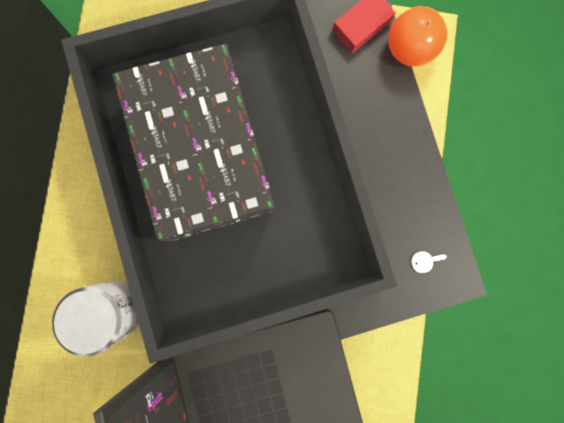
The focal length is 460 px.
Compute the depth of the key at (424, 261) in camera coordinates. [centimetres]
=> 62.1
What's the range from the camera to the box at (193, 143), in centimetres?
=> 53.3
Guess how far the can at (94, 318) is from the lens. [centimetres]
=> 49.0
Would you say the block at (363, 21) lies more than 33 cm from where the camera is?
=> Yes.
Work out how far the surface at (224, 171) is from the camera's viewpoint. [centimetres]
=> 53.2
